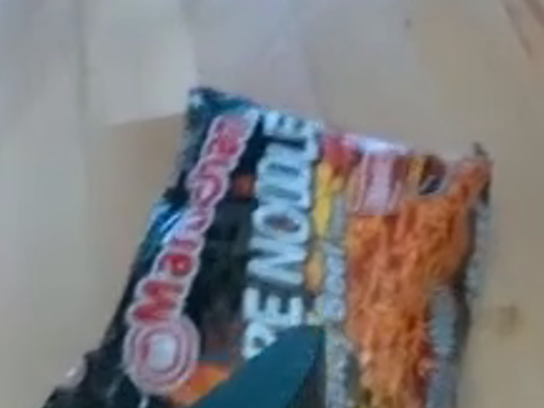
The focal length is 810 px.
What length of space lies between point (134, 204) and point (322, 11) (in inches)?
4.95

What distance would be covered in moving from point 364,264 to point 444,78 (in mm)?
127

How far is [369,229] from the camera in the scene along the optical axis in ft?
0.82

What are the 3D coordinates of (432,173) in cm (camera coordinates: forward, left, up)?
(26.2, -5.3, 1.0)

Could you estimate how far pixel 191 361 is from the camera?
0.777 feet

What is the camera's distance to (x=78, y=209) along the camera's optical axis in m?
0.32

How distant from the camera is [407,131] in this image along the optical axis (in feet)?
1.06

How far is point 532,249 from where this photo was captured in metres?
0.29

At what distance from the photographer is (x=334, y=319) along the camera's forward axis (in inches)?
9.30

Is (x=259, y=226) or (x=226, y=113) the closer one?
(x=259, y=226)

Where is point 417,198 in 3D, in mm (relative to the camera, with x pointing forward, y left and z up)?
(256, -47, 2)

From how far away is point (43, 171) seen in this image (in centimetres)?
32.7

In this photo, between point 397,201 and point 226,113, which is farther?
point 226,113

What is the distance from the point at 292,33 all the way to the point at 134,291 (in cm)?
15.7

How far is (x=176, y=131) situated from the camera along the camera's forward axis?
1.094ft

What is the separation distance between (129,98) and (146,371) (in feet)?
0.47

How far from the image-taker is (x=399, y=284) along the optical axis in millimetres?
240

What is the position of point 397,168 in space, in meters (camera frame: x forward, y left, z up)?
(0.263, -0.041, 0.011)

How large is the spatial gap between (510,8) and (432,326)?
0.18 m

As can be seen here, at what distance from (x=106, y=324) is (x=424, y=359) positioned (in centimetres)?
11.4
